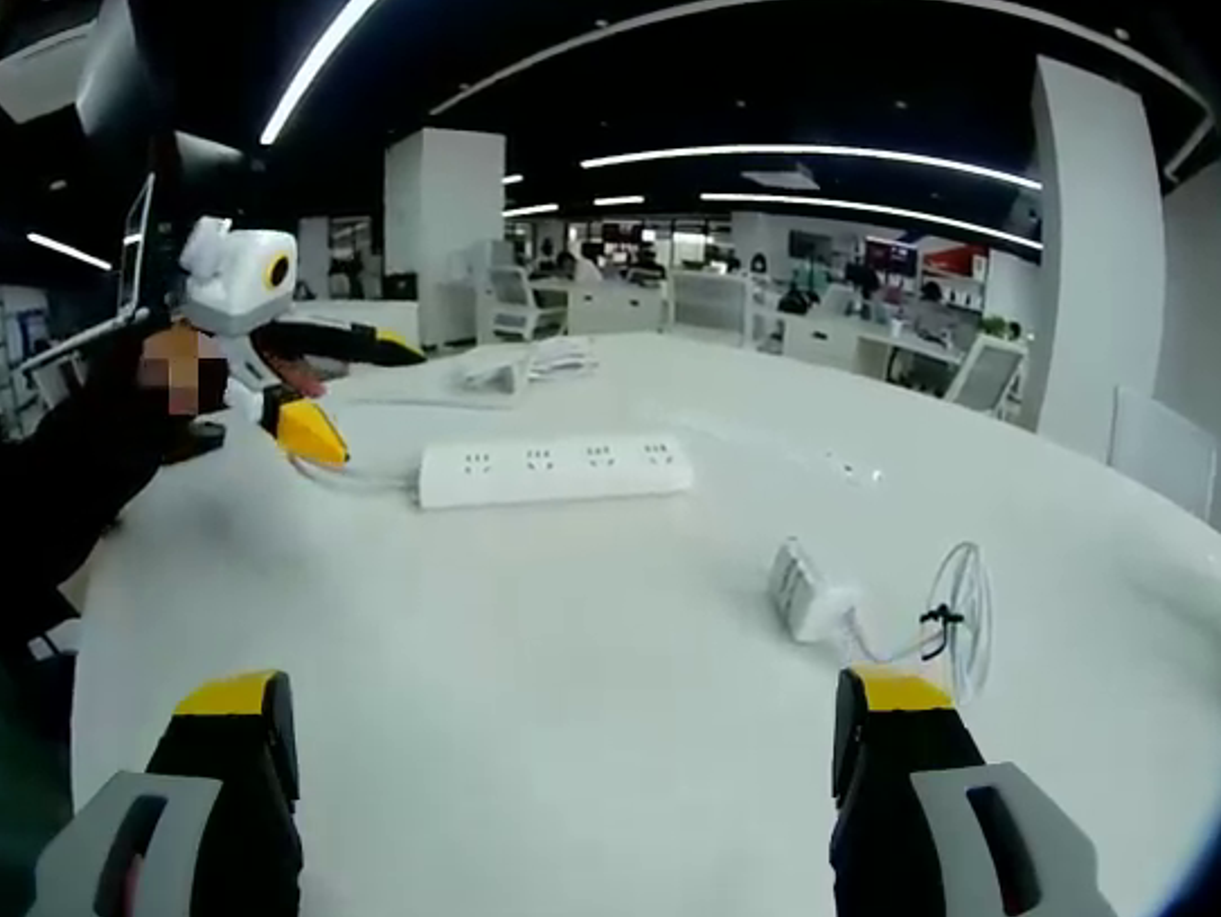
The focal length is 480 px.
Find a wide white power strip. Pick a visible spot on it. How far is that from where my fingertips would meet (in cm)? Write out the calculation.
Where the fingertips would meet: pixel (607, 668), depth: about 12.8 cm
Wide white power strip: pixel (604, 465), depth: about 34.8 cm
Ahead = object depth - fingertip depth = 34.8 - 12.8 = 22.0 cm
Right of the fingertips: about 1.6 cm
Down from the fingertips: about -6.2 cm
Straight-line distance = sqrt(ahead^2 + right^2 + down^2) = sqrt(22.0^2 + 1.6^2 + (-6.2)^2) = 22.9 cm
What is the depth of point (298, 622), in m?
0.221
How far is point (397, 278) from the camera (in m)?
4.214
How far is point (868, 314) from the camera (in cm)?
241.3
